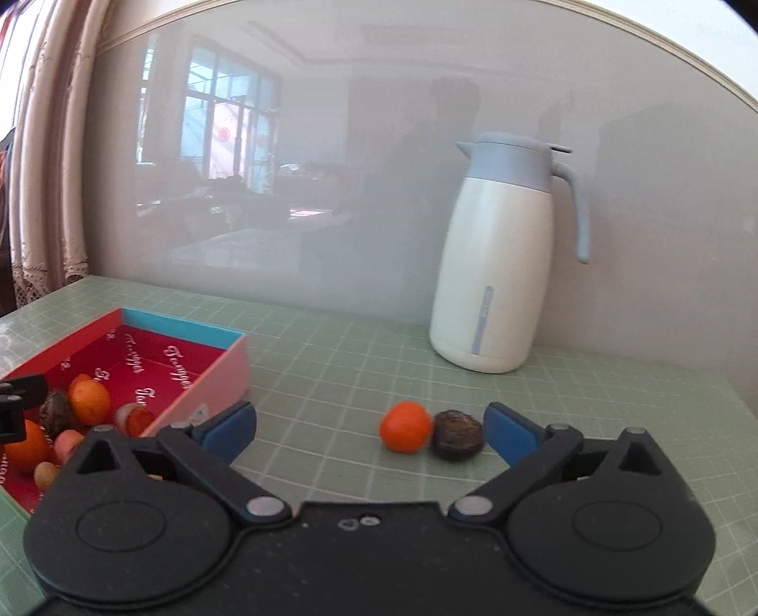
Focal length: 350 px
Query: Is the red box located at x=183, y=368 a place that the tangerine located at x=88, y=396 reaches by moving closer to the camera or farther from the camera?
Result: farther
Query: Locate the dark brown fruit located at x=459, y=435 first; is the tangerine on its left or right side in the image?
Result: left
Query: Measured from the camera's view, what's the offset of the whole orange located at x=406, y=426 from the tangerine located at x=88, y=396 in left/right, up/down and forward/back? A rough figure will do.
Result: right: 0.25 metres, down: 0.02 metres and forward: 0.04 metres
Query: To bring the white jug to the red box located at x=183, y=368, should the robot move it toward the left or the right side of the image?
Result: left
